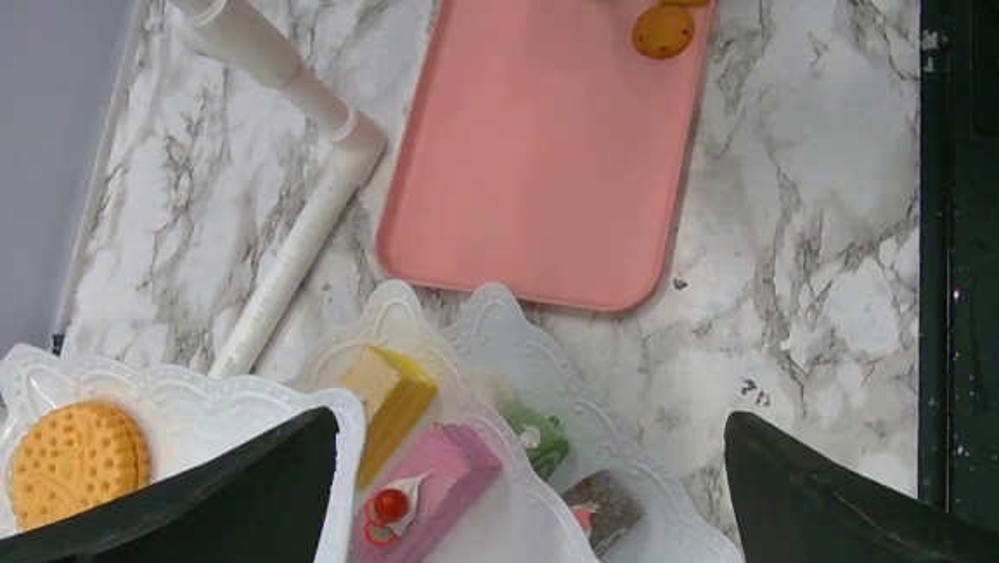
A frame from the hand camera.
How far must the jaws travel forward to reach the level of the orange biscuit at (82, 458)?

3 centimeters

Determine the left-right offset of the orange biscuit at (82, 458) from the fingertips.

left by 15 centimeters

From the fingertips, how far forward (along the gripper axis) is the pink rectangular tray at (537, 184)?

32 centimeters

